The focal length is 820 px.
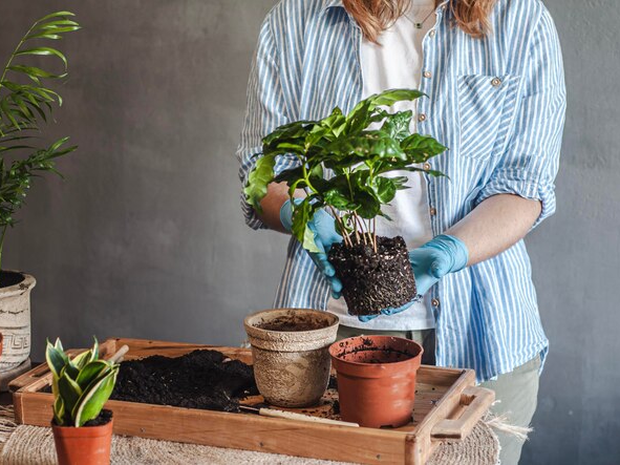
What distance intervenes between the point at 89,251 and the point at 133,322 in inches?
13.8

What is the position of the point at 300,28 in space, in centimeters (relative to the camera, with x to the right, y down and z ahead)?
(-2, -45, 182)

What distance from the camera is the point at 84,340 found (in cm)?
350

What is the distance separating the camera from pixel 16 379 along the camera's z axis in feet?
4.67

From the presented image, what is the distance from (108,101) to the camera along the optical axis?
10.8 ft

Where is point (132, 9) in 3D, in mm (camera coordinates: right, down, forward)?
(-694, -871, 3202)

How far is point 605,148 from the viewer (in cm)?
260

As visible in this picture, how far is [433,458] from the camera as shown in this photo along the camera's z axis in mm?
1225

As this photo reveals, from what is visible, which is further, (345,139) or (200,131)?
(200,131)

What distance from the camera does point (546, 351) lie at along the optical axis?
183 centimetres

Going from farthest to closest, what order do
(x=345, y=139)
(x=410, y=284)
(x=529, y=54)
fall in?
(x=529, y=54) > (x=410, y=284) > (x=345, y=139)

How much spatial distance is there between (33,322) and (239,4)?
164cm

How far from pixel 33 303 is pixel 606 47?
98.1 inches

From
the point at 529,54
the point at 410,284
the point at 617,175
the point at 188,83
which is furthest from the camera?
the point at 188,83

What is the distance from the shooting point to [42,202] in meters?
3.45

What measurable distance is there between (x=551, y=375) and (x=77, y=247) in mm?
1959

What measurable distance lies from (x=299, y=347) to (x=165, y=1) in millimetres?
2167

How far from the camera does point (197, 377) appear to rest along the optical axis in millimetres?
1457

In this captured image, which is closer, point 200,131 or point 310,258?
point 310,258

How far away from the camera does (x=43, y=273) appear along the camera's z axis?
3507 mm

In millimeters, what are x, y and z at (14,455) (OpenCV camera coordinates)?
(-454, 341, 1254)

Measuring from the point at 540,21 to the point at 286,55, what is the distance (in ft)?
1.80
